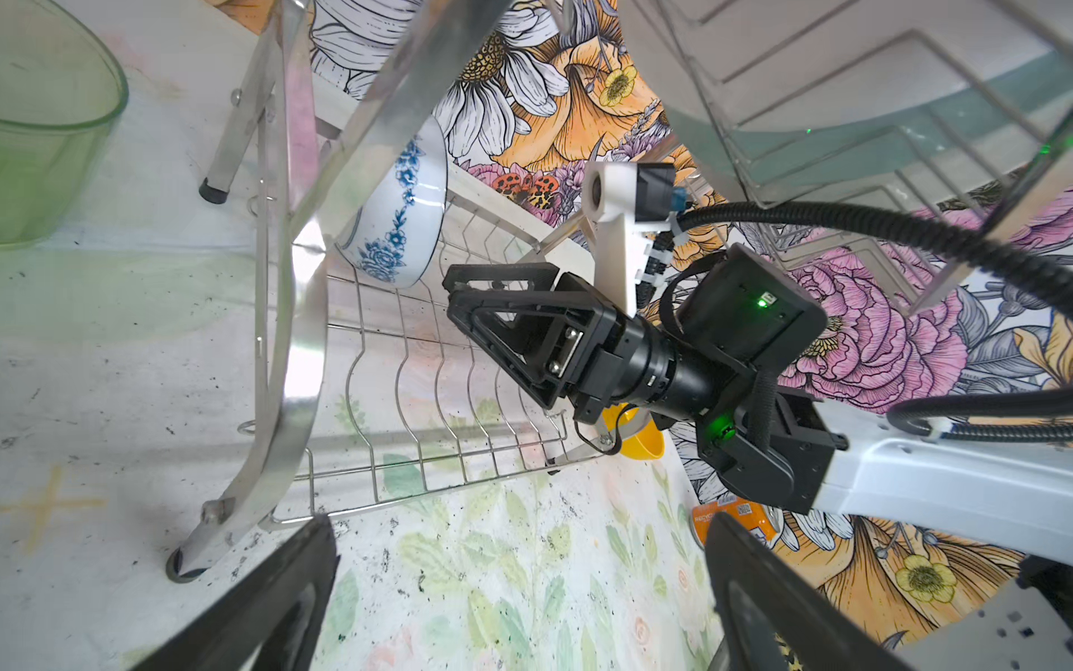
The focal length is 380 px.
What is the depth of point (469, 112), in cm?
57.0
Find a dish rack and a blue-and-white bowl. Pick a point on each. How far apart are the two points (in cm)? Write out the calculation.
Dish rack: at (433, 427), depth ≈ 32.7 cm
Blue-and-white bowl: at (389, 239), depth ≈ 23.1 cm
Gap in the image plane ≈ 13.3 cm
Depth gap = 32.7 - 23.1 = 9.6 cm
Distance = sqrt(gap in the image plane^2 + depth gap^2) = sqrt(13.3^2 + 9.6^2) = 16.4 cm
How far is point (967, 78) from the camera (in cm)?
10.0
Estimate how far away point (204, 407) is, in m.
0.213
